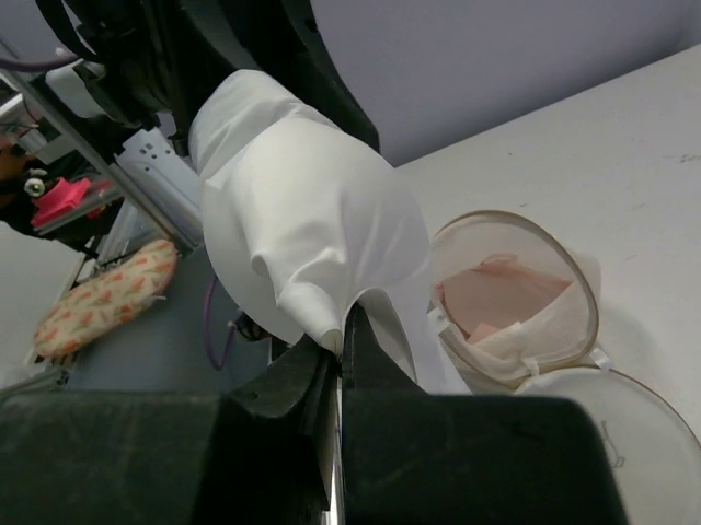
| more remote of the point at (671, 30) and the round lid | The point at (671, 30). |
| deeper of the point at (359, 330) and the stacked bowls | Not in this picture. |
